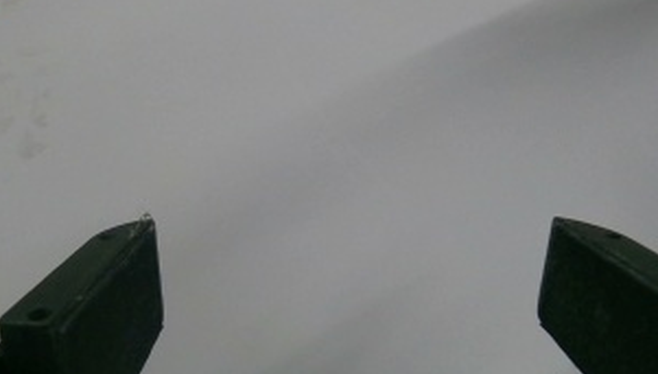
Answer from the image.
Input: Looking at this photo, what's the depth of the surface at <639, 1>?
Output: 328 millimetres
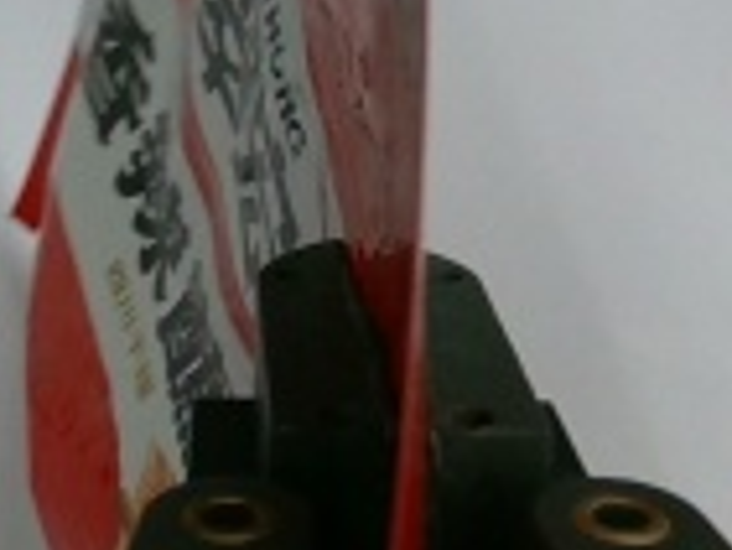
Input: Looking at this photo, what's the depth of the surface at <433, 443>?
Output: 79 millimetres
